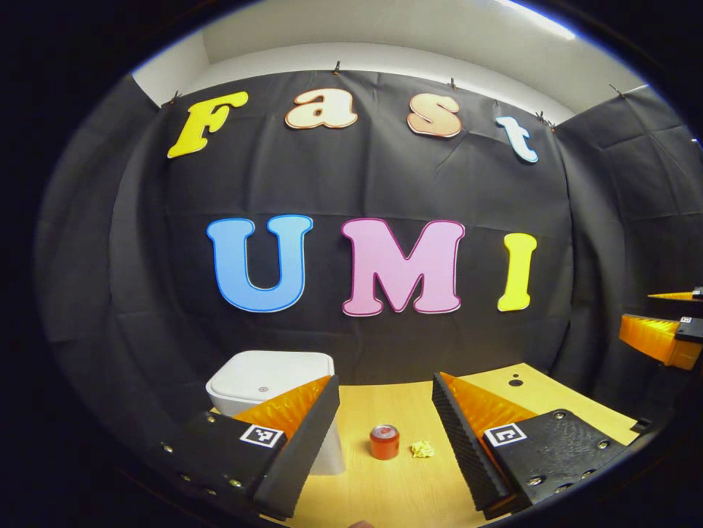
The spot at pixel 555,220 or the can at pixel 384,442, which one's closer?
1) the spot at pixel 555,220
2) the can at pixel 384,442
2)
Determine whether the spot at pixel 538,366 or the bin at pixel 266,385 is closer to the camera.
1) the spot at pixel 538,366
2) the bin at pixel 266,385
2)
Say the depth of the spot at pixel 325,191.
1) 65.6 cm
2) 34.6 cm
1)
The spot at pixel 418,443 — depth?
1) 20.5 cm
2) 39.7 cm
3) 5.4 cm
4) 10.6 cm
2)
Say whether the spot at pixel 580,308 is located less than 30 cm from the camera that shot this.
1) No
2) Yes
1)
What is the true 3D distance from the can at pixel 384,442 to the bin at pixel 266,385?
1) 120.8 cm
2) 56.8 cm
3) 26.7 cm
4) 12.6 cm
3)
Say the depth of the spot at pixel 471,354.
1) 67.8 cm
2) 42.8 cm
1)
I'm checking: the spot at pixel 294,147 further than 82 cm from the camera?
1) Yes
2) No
2)
